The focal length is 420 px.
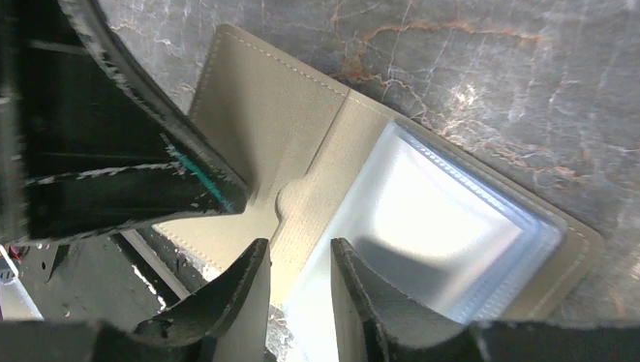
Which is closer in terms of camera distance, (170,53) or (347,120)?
(347,120)

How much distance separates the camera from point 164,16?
236 millimetres

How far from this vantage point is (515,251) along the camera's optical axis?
137mm

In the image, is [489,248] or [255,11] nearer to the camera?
[489,248]

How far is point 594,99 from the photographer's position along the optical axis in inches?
5.17

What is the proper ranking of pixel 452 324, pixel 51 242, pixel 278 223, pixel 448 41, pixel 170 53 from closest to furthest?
pixel 452 324 < pixel 51 242 < pixel 448 41 < pixel 278 223 < pixel 170 53

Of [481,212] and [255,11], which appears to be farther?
[255,11]

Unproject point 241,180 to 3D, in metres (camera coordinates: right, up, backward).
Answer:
(-0.032, 0.000, -0.170)

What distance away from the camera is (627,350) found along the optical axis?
3.2 cm

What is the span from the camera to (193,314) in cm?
7.9

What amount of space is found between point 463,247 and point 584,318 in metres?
0.042

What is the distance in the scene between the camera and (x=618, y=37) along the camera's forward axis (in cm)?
12.8

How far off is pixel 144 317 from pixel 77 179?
15.8 cm

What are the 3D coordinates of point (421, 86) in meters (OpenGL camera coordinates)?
(0.038, 0.035, -0.160)

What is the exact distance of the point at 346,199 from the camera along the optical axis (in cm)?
17.1

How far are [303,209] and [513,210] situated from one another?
0.267 feet

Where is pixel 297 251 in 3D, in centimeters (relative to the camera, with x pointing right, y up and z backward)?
(-1.0, -3.1, -18.4)

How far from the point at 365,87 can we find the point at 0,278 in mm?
382

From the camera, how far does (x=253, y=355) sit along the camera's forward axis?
9.3 cm

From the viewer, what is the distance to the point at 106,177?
0.137 metres

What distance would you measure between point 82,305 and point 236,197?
0.648ft

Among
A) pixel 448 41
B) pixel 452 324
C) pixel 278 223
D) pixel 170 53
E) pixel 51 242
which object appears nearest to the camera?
pixel 452 324

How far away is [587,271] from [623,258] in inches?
0.40
